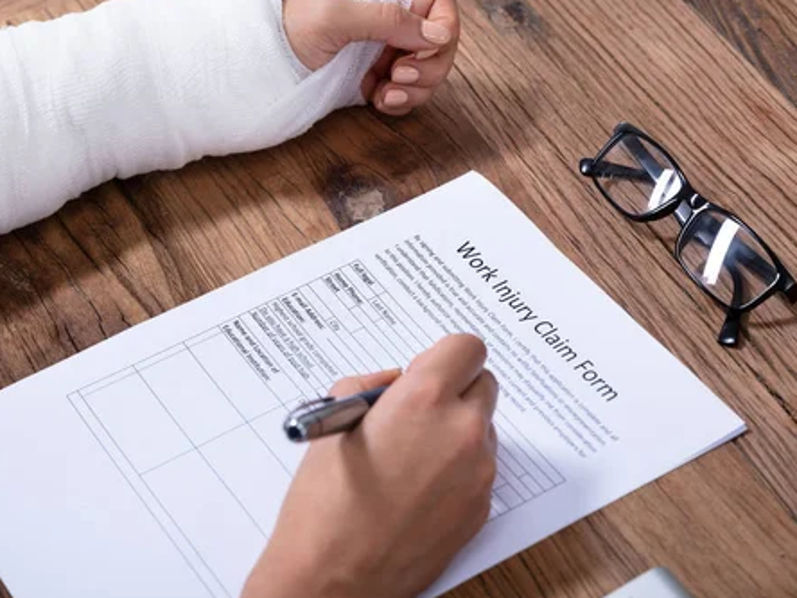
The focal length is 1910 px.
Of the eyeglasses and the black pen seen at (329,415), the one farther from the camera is the eyeglasses.
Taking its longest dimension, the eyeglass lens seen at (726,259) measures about 53 millimetres.
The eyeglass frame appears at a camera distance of 1012 millimetres.
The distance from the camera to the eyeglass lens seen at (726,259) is 998 millimetres.
